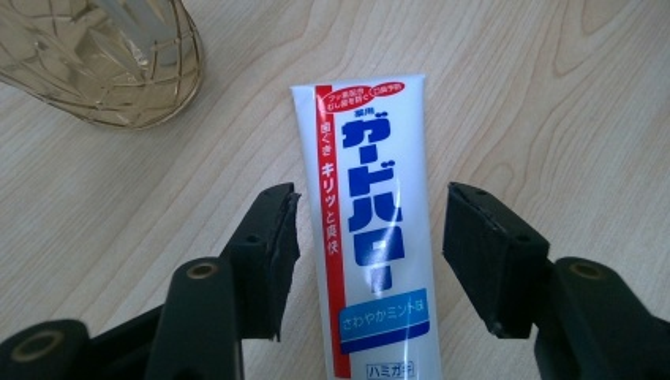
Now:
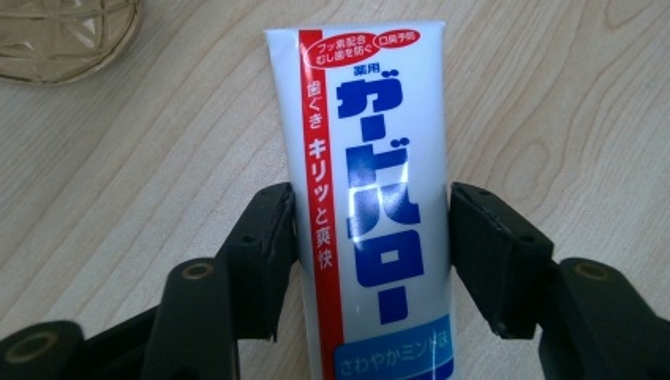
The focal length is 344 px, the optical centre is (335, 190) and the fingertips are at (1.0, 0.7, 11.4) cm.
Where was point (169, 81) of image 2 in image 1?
[221, 124]
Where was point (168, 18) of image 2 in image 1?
[220, 79]
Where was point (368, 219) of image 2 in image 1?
[364, 219]
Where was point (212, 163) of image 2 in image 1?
[251, 184]
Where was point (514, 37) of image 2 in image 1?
[481, 84]
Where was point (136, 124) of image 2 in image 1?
[196, 155]
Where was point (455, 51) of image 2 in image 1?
[436, 96]
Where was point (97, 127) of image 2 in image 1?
[167, 158]
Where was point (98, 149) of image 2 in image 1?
[168, 174]
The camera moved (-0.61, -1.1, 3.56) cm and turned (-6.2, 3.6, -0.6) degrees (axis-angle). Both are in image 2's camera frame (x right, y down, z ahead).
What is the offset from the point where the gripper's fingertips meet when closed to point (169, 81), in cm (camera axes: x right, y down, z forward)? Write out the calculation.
Same point in image 1: (221, 124)
Lens distortion: small
Without the rotation = (221, 124) rotated by (6.2, -3.6, 0.6) degrees = (194, 81)
Shift in x = 194 − 169 = 25 px
Pixels from centre = 194 − 335 = -141 px
Depth = (focal length × move right − pixels from centre × move ahead) / shift = (344 × (-0.61) − (-141) × 3.56) / 25 = (-209.84 − (-501.96)) / 25 = 292.12 / 25 = 11.7 cm
Right of the camera = (x − centre x) × depth / focal length = (169 − 335) × 11.7 / 344 = -5.6 cm
Down from the camera = (y − centre y) × depth / focal length = (81 − 190) × 11.7 / 344 = -3.7 cm
From the fingertips = (right, down, depth) − fingertips = (-5.6, -3.7, 11.7) − (1.0, 0.7, 11.4) = (-6.6, -4.4, 0.3) cm
Would closing now pinch that exact spot? no
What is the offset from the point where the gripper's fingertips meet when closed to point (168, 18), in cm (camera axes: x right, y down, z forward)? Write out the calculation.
Same point in image 1: (220, 79)
Lens distortion: small
Without the rotation = (220, 79) rotated by (6.2, -3.6, 0.6) degrees = (191, 32)
Shift in x = 191 − 168 = 23 px
Pixels from centre = 191 − 335 = -144 px
Depth = (focal length × move right − pixels from centre × move ahead) / shift = (344 × (-0.61) − (-144) × 3.56) / 23 = (-209.84 − (-512.64)) / 23 = 302.8 / 23 = 13.2 cm
Right of the camera = (x − centre x) × depth / focal length = (168 − 335) × 13.2 / 344 = -6.4 cm
Down from the camera = (y − centre y) × depth / focal length = (18 − 190) × 13.2 / 344 = -6.6 cm
From the fingertips = (right, down, depth) − fingertips = (-6.4, -6.6, 13.2) − (1.0, 0.7, 11.4) = (-7.4, -7.3, 1.8) cm
Would closing now pinch that exact spot? no
